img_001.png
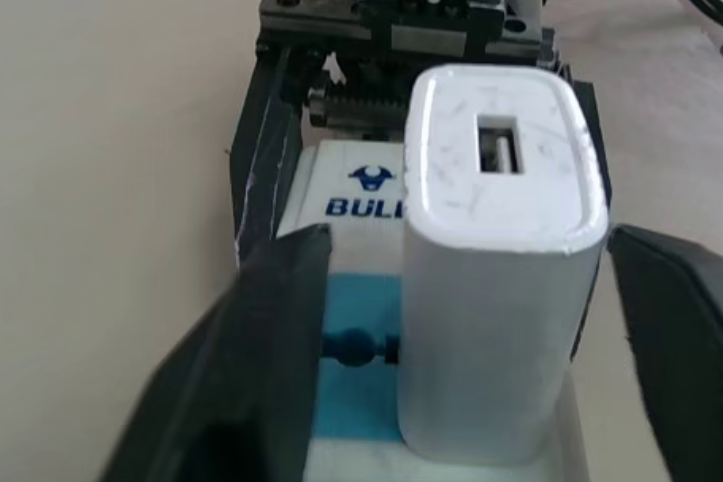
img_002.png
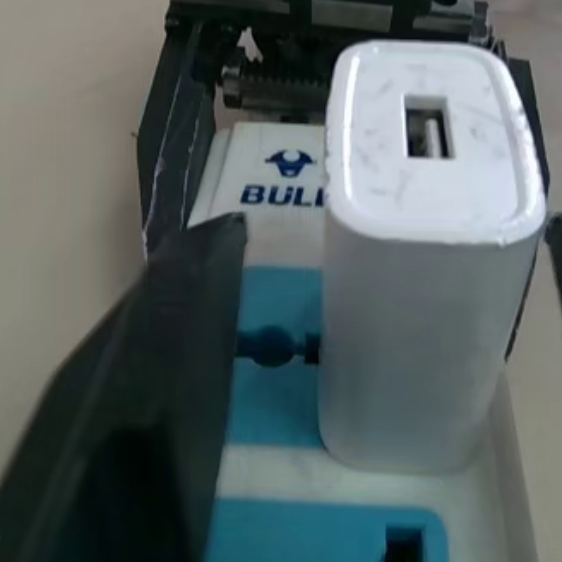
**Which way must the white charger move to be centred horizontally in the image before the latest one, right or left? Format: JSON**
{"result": "left"}

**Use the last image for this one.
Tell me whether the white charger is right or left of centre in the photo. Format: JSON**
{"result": "right"}

